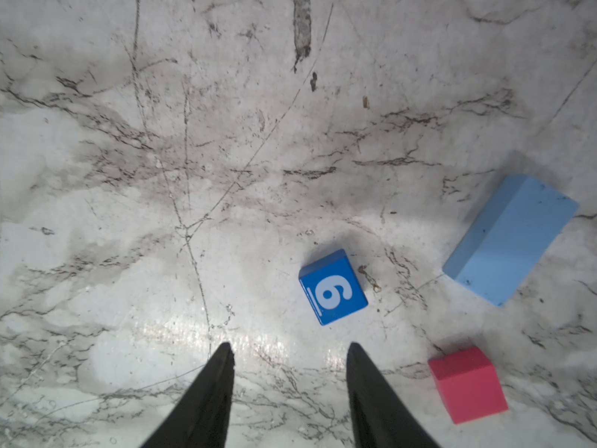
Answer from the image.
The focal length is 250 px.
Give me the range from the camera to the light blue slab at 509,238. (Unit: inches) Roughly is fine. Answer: About 5 inches from the camera.
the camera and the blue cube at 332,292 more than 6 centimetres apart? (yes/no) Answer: Yes
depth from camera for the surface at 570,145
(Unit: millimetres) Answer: Approximately 133 millimetres.
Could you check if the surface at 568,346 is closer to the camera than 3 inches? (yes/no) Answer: No
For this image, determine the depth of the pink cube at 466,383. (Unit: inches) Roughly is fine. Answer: Roughly 6 inches from the viewpoint.
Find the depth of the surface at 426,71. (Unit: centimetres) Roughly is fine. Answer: Around 13 centimetres.
